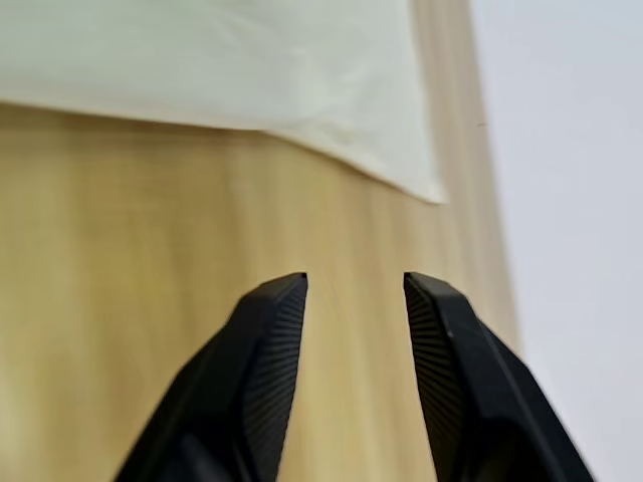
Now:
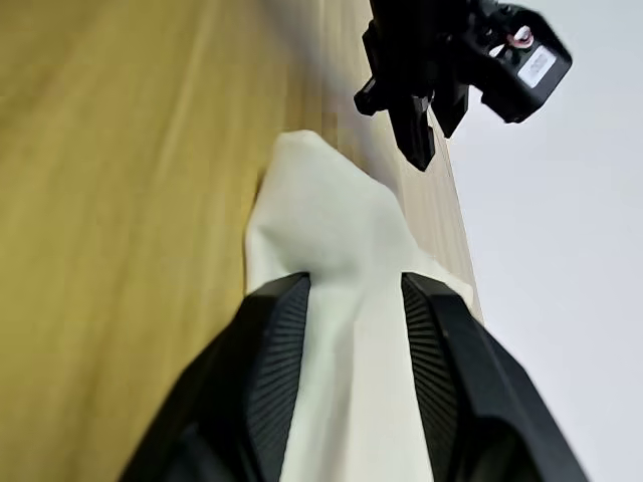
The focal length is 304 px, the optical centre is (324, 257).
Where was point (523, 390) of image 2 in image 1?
on the gripper
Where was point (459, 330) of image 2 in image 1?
on the gripper
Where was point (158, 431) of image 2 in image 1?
on the gripper
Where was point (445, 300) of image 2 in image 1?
on the gripper
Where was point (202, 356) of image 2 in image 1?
on the gripper
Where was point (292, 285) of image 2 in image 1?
on the gripper
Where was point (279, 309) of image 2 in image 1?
on the gripper
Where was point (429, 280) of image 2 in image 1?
on the gripper
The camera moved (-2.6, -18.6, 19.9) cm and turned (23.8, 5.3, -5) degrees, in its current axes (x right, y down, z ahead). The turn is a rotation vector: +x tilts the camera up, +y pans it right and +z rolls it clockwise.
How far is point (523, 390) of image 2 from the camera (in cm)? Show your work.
Same point in image 1: it moves with the camera, so can't triangulate
Estimated depth ≈ 5.8 cm
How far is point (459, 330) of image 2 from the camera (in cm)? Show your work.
Same point in image 1: it moves with the camera, so can't triangulate
Estimated depth ≈ 6.3 cm
